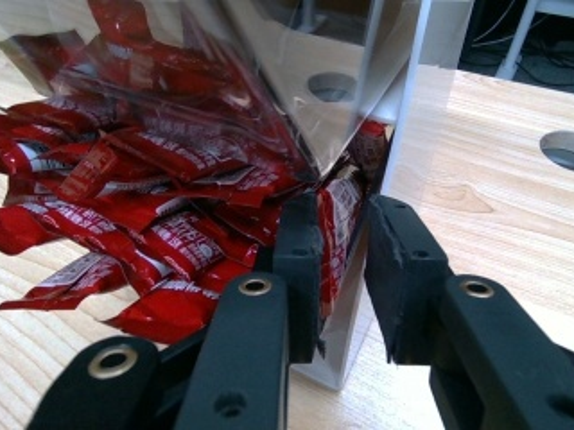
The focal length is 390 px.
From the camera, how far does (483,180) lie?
26.4cm

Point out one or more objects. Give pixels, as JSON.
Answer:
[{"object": "red sachet", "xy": [339, 235]}]

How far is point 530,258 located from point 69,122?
23.4cm

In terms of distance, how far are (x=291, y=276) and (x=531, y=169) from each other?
0.263 meters

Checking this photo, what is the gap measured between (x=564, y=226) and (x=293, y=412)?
197mm

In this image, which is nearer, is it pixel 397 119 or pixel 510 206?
pixel 397 119

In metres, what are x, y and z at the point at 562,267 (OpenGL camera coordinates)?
(0.157, -0.030, -0.212)

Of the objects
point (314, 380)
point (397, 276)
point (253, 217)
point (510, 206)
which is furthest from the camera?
point (510, 206)

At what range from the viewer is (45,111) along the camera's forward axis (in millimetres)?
113

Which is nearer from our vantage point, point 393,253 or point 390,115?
point 393,253

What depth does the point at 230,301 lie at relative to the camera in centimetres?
6.8

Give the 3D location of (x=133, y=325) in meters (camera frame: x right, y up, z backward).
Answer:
(-0.040, -0.029, -0.104)

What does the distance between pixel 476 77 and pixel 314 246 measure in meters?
0.350

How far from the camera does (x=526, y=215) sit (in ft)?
0.787

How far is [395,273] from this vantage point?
0.255 ft

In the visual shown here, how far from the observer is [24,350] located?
208mm

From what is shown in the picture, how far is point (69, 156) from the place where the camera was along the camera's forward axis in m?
0.113

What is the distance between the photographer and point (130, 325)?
0.103 m
